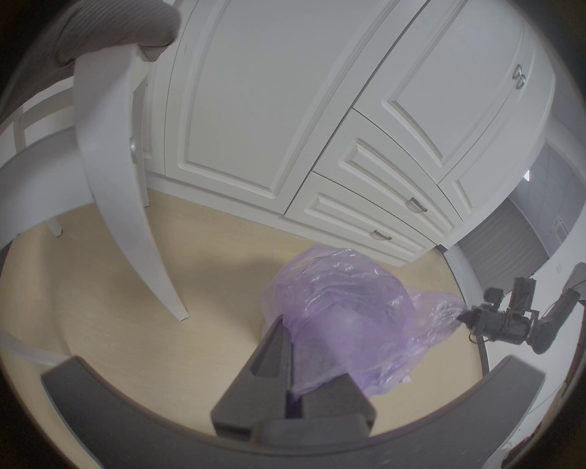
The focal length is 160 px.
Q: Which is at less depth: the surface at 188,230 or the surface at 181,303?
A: the surface at 181,303
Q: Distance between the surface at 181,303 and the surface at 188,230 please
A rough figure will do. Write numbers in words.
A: eleven inches
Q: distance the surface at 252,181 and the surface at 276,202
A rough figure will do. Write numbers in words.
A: four inches
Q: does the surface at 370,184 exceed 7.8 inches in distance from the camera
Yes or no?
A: yes
